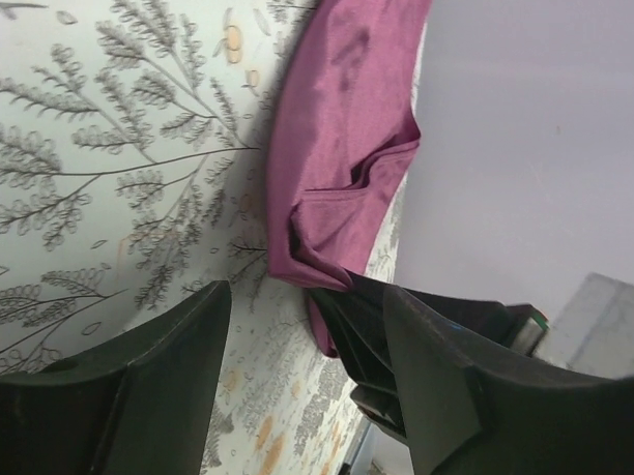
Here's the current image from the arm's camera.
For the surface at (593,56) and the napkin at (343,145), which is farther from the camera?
the surface at (593,56)

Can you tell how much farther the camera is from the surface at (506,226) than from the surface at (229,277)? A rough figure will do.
0.33 metres

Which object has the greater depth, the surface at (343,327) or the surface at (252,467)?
the surface at (252,467)

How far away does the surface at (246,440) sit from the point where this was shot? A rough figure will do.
0.25 metres

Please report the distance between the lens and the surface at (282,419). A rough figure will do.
0.30 metres

